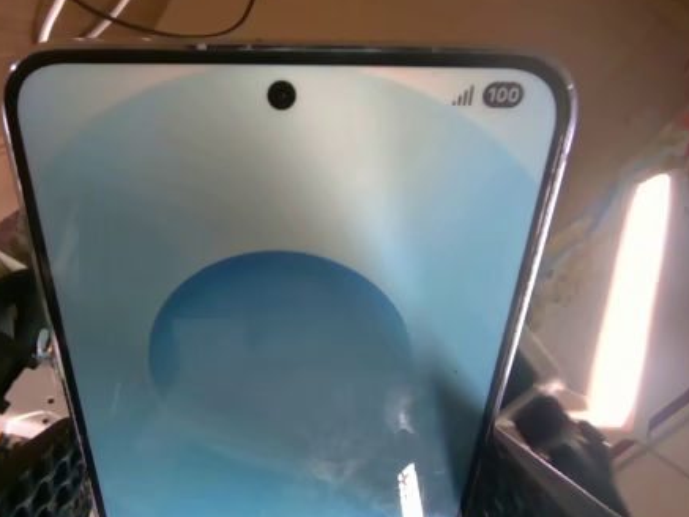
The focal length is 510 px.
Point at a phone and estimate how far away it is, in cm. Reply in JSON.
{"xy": [289, 197], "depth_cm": 6.8}
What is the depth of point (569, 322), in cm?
287.9
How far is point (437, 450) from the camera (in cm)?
8.6
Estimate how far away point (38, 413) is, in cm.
46.0
